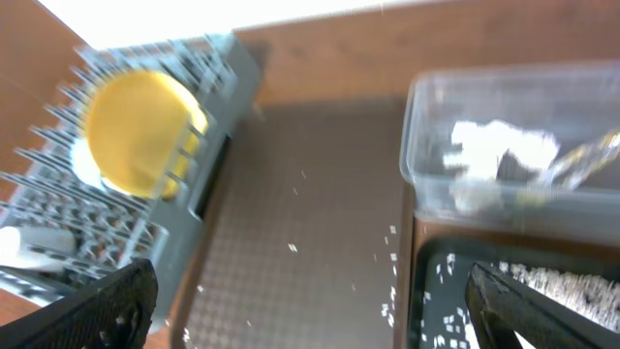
Question: How far does the spot at pixel 373,59 lie from the point of view of this shot? Tell me briefly.
Answer: I'd estimate 526 mm.

Question: Find the distance between the spot at pixel 157,56 and the camera. Tell me briefly.
Answer: Close to 652 mm.

Question: The spot at pixel 29,268 — depth? Tell me briefly.
Answer: About 496 mm from the camera.

